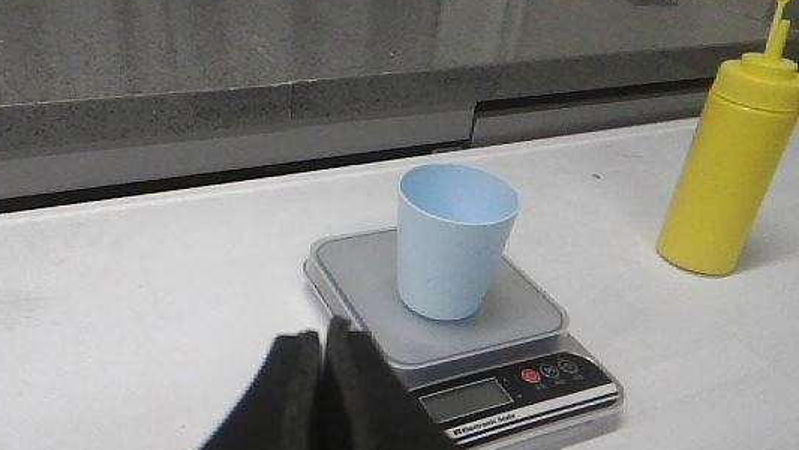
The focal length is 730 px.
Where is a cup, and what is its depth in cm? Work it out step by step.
Position in the image: (457, 207)
Edges: (457, 164), (457, 318)
Size in pixels = 318 - 164 = 154 px
Actual size ≈ 10.1 cm
Distance = focal length · actual size / size in pixels = 730 · 10.1 / 154 = 47.9 cm
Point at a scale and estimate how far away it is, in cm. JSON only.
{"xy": [510, 386], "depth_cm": 45.3}
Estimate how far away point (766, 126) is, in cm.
51.1
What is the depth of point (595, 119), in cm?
84.8
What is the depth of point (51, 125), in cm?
58.3
